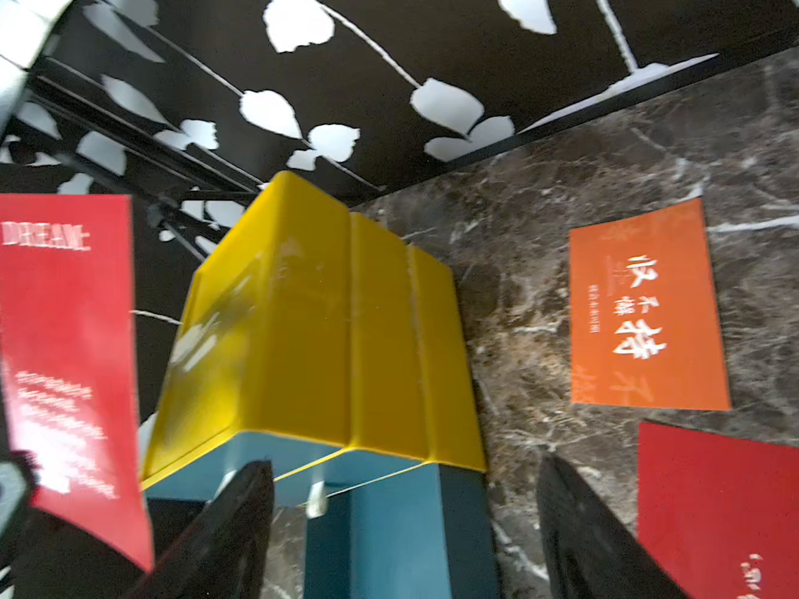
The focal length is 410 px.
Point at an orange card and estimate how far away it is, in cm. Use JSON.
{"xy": [643, 308], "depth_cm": 30.8}
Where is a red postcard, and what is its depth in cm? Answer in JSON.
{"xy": [748, 512], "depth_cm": 22.6}
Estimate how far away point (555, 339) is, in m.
0.351
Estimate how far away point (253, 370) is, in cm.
24.0
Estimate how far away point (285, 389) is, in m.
0.245
